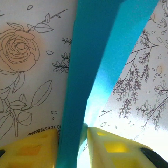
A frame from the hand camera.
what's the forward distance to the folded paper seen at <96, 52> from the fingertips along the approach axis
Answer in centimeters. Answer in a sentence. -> The folded paper seen at <96, 52> is 2.5 cm ahead.
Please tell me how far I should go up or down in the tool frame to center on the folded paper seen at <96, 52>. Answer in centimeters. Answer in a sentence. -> Moving 5.0 cm up aligns it.
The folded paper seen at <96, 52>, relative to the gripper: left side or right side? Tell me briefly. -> Right.
